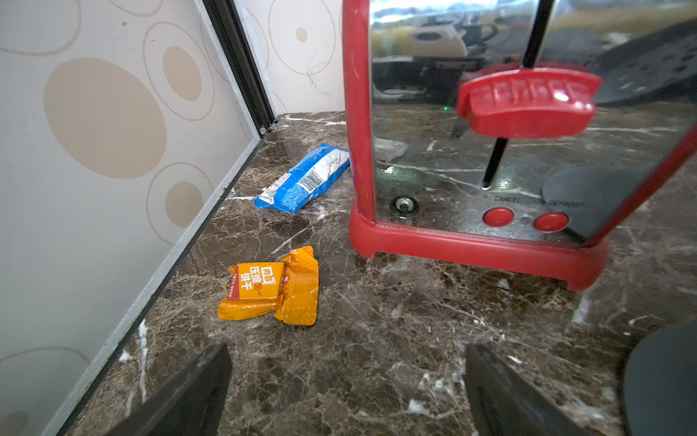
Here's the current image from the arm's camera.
how to center the jaws on the blue packet @ <304, 180>? left or right, up or down, how much
Answer in centimetres. Roughly is fine. Don't use digits.
=> Left by five centimetres; up by zero centimetres.
Where's the orange packet @ <271, 286> relative to the claw, left or right?
=> Left.
how far forward along the tool axis is the blue packet @ <304, 180> relative to the finger tips
Answer in centimetres. Roughly is fine. Don't use digits.
=> Nineteen centimetres.
Distance of the orange packet @ <271, 286> from the lens (centimetres)? Roughly is fine. Don't use digits.
=> Nineteen centimetres.
